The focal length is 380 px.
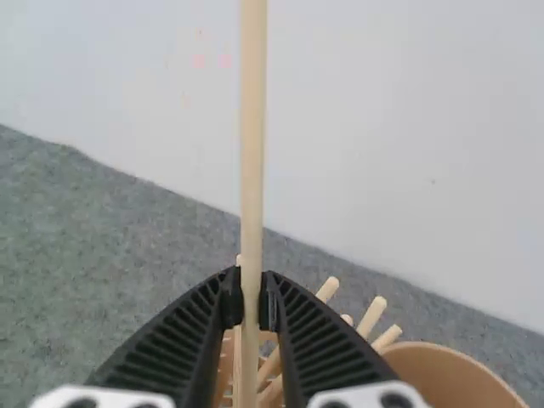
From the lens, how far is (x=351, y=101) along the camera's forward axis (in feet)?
1.165

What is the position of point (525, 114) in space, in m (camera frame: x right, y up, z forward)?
(0.208, 0.077, 0.326)

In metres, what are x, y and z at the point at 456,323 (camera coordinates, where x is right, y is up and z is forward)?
(0.193, -0.131, 0.423)

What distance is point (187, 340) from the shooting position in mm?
91

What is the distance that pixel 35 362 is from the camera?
0.282 metres

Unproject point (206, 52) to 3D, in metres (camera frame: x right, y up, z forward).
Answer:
(-0.069, 0.144, 0.362)

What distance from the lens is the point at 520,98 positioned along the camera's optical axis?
0.319m

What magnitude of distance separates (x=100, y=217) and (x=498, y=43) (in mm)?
397

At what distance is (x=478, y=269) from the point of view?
0.430 meters

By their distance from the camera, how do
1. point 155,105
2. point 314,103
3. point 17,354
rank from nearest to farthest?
point 17,354 < point 314,103 < point 155,105

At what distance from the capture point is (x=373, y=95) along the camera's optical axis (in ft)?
1.136

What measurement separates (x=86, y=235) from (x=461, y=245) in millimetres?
390

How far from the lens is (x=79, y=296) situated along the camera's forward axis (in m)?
0.330

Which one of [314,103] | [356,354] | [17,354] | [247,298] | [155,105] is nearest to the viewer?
[356,354]

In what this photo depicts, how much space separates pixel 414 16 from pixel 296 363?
0.974ft

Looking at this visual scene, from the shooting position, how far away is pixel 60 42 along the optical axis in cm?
39.0

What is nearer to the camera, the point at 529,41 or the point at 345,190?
the point at 529,41

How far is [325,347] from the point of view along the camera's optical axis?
0.092m

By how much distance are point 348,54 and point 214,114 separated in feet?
0.492

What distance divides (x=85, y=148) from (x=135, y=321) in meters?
0.246

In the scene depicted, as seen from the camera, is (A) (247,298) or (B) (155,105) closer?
(A) (247,298)

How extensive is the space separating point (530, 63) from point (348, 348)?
12.31 inches
